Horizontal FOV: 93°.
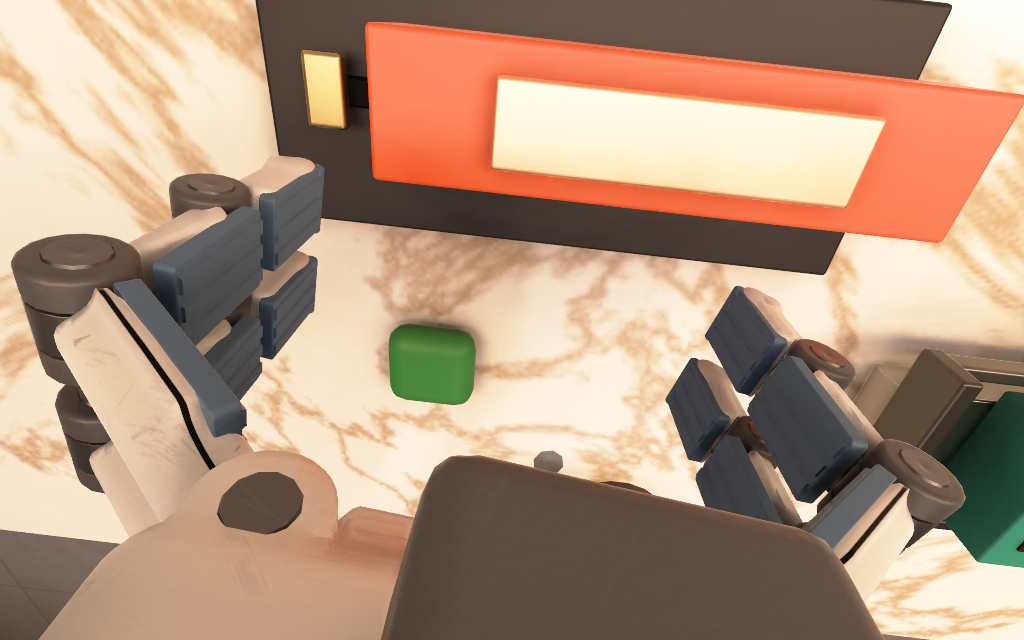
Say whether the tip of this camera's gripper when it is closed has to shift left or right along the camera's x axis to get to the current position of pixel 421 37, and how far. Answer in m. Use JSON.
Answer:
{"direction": "left", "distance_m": 0.030}

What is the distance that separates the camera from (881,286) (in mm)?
252

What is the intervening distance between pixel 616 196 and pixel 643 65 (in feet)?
0.14

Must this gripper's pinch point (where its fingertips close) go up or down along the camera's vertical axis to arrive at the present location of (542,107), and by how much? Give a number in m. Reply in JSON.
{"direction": "up", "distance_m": 0.061}

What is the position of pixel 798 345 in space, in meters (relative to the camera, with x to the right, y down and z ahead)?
(0.070, 0.006, 0.119)

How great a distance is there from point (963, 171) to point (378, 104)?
0.651 ft

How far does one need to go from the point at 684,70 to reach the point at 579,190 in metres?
0.05

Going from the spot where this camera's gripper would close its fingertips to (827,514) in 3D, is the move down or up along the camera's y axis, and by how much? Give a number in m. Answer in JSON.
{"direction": "down", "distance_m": 0.037}

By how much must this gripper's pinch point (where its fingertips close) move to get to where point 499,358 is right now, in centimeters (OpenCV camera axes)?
(-0.9, 3.0, 14.2)

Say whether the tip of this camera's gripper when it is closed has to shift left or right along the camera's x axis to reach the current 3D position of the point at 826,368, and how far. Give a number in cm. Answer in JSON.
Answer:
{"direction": "right", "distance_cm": 7.2}

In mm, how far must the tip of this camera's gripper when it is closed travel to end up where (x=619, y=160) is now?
59

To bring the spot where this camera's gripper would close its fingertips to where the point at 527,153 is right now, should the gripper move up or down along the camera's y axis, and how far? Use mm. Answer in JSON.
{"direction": "up", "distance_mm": 49}

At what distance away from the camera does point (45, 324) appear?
0.07 meters

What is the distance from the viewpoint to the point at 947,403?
0.728 ft

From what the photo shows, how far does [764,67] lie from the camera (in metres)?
0.15

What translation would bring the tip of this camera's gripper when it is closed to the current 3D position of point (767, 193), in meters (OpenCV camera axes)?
(0.085, -0.036, 0.015)

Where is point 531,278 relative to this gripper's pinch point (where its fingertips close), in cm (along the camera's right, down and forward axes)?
(0.9, -1.5, 11.3)

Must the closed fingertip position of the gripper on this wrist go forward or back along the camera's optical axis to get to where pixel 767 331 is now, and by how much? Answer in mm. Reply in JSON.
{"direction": "back", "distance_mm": 25}

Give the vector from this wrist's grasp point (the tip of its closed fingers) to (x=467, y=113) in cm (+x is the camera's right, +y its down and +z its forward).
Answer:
(-1.7, -6.3, 1.5)

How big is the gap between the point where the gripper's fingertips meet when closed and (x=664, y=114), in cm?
7.5
